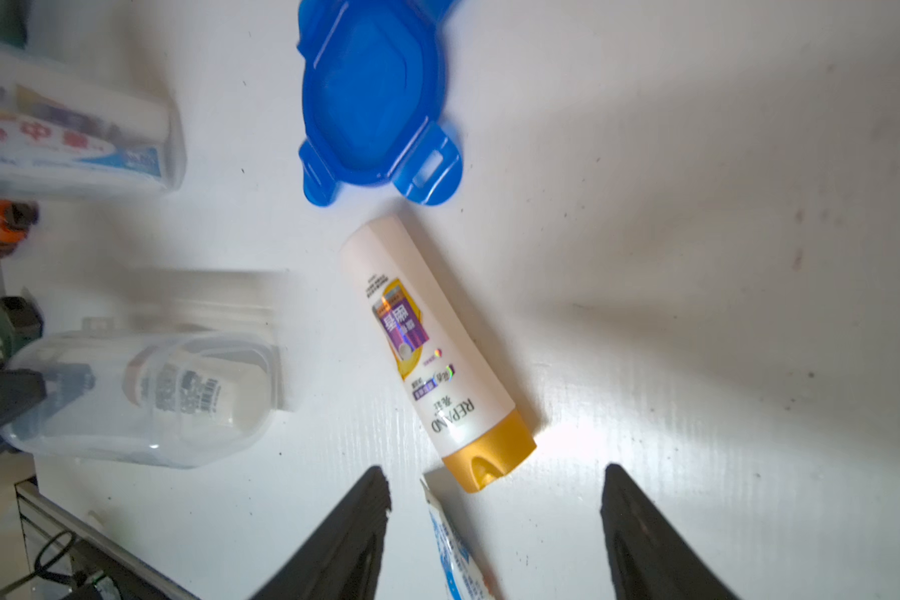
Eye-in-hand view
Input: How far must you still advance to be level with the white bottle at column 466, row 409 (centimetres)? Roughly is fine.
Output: 4 centimetres
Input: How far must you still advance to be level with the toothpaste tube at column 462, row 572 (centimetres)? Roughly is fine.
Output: 3 centimetres
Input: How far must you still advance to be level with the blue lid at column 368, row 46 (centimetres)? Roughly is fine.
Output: 13 centimetres
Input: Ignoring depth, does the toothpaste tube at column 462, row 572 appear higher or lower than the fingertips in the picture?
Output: lower
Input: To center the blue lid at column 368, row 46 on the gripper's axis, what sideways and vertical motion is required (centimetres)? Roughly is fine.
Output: 6 centimetres left, 11 centimetres up
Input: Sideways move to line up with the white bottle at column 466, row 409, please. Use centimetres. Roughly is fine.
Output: 1 centimetre left
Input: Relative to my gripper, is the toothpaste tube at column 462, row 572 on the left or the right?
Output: left
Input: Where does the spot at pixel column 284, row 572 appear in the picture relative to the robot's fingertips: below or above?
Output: below
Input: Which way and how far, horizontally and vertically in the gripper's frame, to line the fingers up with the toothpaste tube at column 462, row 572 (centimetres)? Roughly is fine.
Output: 1 centimetre left, 10 centimetres down
